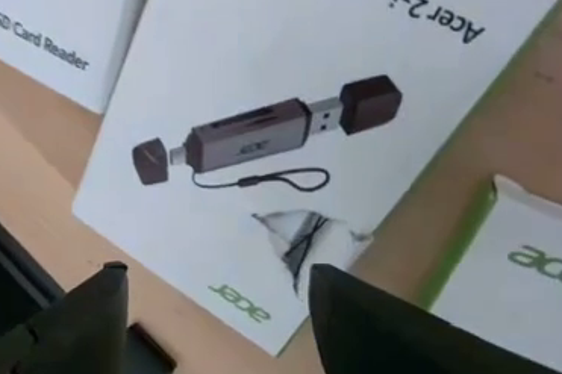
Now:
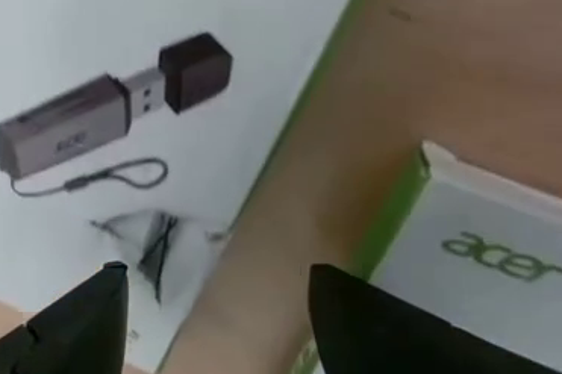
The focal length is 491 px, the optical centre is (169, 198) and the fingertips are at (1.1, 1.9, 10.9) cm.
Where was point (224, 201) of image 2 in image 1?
[374, 208]
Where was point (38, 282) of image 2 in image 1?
[193, 261]
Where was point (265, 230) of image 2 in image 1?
[406, 236]
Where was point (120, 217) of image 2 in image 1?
[277, 213]
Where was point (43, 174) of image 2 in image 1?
[221, 171]
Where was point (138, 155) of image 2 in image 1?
[307, 164]
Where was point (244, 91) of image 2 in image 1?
[408, 124]
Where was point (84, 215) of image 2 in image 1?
[248, 208]
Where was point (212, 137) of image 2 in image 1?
[373, 156]
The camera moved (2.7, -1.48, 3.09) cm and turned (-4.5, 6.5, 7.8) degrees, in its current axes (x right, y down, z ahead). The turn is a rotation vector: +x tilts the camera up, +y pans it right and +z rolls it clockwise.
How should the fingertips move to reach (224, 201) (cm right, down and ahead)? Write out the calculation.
Match in image 1: (374, 208)
Lens distortion: small
Without the rotation = (374, 208) rotated by (4.5, -6.5, -7.8) degrees = (309, 147)
Disparity in x = 309 - 224 = 85 px
Pixels from centre = 309 - 169 = 140 px
Depth = (focal length * move right - pixels from centre * move ahead) / disparity = (491 * 2.7 - 140 * 3.09) / 85 = (1325.7 - 432.6) / 85 = 893.1 / 85 = 10.5 cm
Right of the camera = (x - centre x) * depth / focal length = (224 - 169) * 10.5 / 491 = 1.2 cm
Down from the camera = (y - centre y) * depth / focal length = (201 - 198) * 10.5 / 491 = 0.1 cm
From the fingertips = (right, down, depth) - fingertips = (1.2, 0.1, 10.5) - (1.1, 1.9, 10.9) = (0.1, -1.8, -0.4) cm
Between the fingers? maybe
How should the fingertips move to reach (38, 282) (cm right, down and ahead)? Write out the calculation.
Match in image 1: (193, 261)
Lens distortion: small
Without the rotation = (193, 261) rotated by (4.5, -6.5, -7.8) degrees = (143, 222)
Disparity in x = 143 - 38 = 105 px
Pixels from centre = 143 - 169 = -26 px
Depth = (focal length * move right - pixels from centre * move ahead) / disparity = (491 * 2.7 - (-26) * 3.09) / 105 = (1325.7 - (-80.34)) / 105 = 1406.04 / 105 = 13.4 cm
Right of the camera = (x - centre x) * depth / focal length = (38 - 169) * 13.4 / 491 = -3.6 cm
Down from the camera = (y - centre y) * depth / focal length = (282 - 198) * 13.4 / 491 = 2.3 cm
From the fingertips = (right, down, depth) - fingertips = (-3.6, 2.3, 13.4) - (1.1, 1.9, 10.9) = (-4.7, 0.4, 2.5) cm
Between the fingers? no
